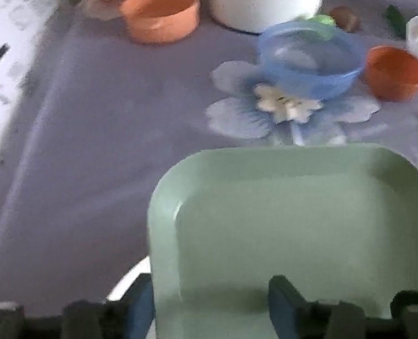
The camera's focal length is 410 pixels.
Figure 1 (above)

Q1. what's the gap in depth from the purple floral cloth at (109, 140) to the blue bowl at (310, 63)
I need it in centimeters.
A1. Approximately 6.3 cm

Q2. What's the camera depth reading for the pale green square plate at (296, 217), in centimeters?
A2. Approximately 18.3 cm

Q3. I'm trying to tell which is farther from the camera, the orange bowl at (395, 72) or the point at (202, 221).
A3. The orange bowl at (395, 72)

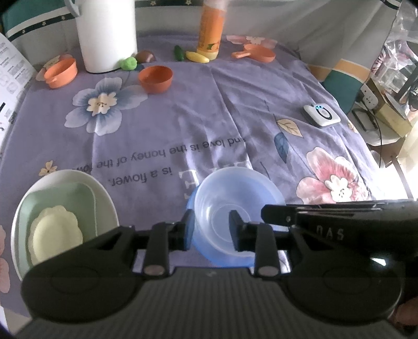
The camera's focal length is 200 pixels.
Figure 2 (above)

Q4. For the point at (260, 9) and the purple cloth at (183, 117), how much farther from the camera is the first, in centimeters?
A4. Approximately 9.5 cm

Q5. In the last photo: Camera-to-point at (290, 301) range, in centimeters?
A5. Approximately 4.3 cm

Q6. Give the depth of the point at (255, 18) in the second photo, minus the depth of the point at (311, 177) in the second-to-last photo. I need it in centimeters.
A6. 25.1 cm

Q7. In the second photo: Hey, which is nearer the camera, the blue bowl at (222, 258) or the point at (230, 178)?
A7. The blue bowl at (222, 258)

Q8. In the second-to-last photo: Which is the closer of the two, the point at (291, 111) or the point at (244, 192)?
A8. The point at (244, 192)

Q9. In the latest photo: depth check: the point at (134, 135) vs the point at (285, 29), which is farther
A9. The point at (285, 29)

